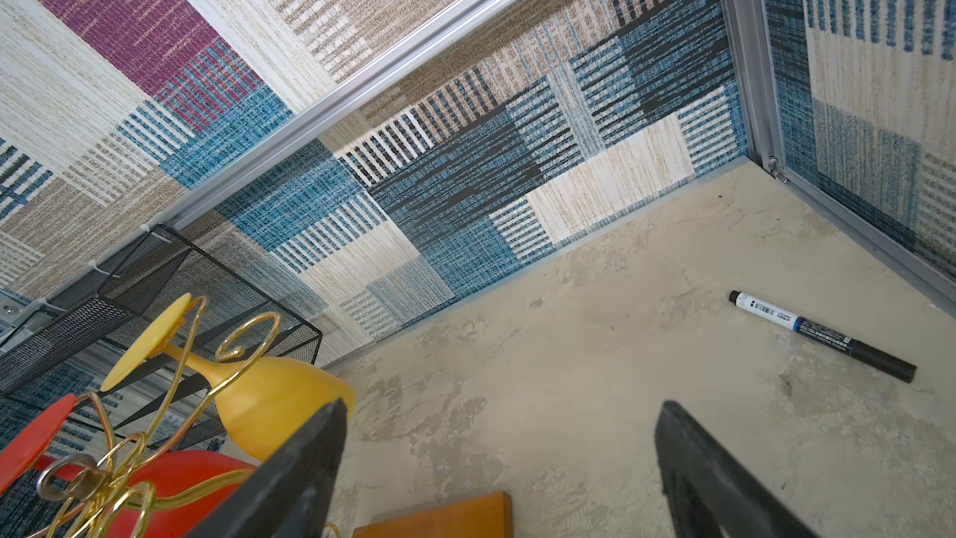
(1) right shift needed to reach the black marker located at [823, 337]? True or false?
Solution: True.
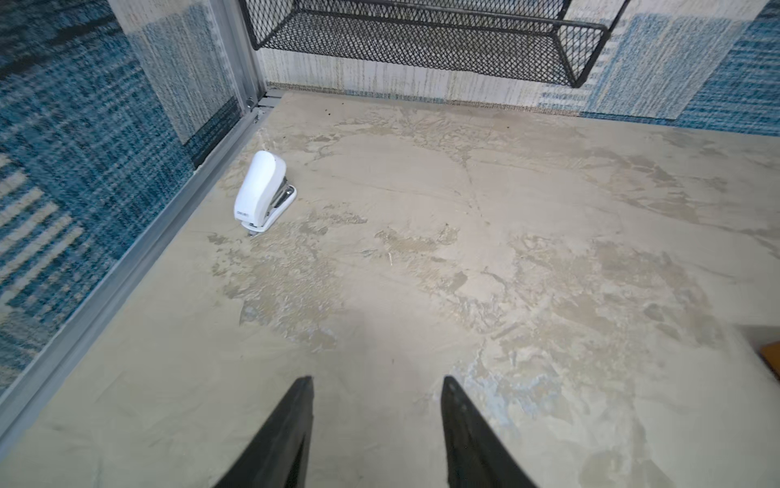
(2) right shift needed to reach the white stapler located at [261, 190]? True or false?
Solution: False.
